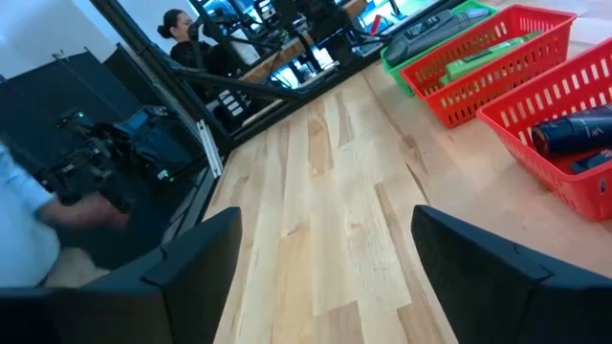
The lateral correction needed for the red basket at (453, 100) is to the right.
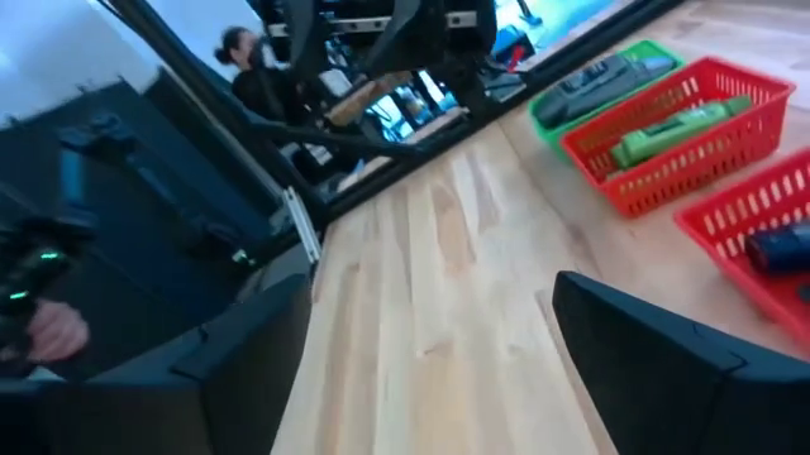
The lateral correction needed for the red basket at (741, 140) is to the right.
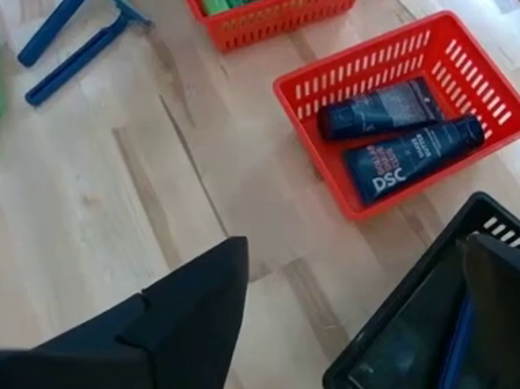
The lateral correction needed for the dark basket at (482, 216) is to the right.
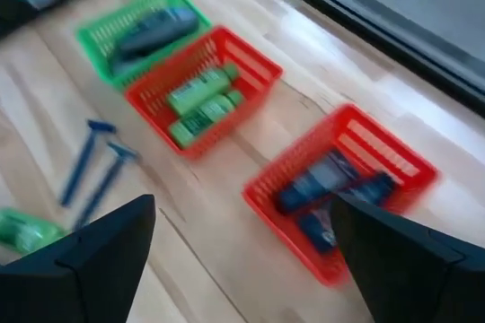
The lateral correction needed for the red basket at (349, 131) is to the right.
